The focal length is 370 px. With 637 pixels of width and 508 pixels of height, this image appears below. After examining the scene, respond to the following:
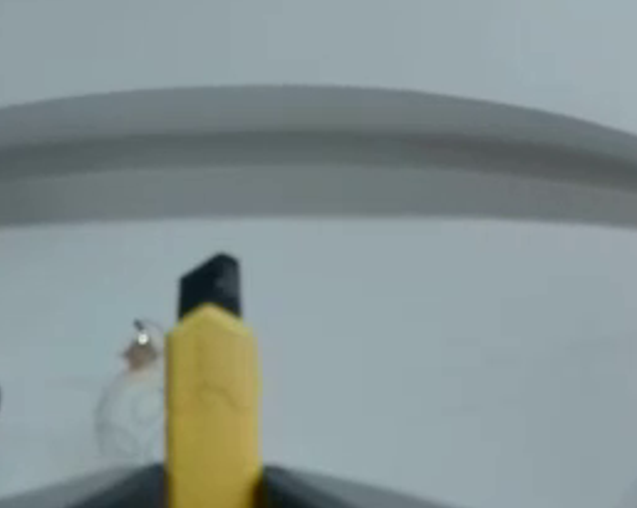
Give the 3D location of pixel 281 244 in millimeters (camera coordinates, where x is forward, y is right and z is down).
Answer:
(645, -63, -18)

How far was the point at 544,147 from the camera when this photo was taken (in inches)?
31.57

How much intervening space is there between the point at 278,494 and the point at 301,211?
589 millimetres

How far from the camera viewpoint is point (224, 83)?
19.06 inches

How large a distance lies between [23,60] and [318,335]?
2.141 ft

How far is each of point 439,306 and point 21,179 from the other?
0.814 m

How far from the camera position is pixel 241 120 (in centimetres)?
59.8

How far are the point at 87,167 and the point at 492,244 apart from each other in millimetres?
783

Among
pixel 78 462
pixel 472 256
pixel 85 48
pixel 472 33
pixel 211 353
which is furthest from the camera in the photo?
pixel 472 256

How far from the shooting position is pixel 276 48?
20.21 inches

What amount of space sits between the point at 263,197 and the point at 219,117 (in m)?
0.155

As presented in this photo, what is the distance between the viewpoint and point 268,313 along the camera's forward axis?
623 millimetres

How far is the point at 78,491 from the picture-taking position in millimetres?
68

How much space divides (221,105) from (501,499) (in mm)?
933

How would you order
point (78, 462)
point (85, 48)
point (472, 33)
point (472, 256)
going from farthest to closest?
point (472, 256) → point (472, 33) → point (78, 462) → point (85, 48)

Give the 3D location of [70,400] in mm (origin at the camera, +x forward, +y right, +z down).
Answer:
(512, -414, 253)

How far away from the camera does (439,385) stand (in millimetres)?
691

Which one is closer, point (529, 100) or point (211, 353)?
point (211, 353)

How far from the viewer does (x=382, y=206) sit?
0.705 m

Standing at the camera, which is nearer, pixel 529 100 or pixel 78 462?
pixel 78 462

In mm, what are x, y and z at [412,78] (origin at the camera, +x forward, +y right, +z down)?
(563, 150, -264)

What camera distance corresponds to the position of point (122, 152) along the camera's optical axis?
1.940ft

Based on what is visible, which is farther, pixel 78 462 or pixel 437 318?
pixel 437 318
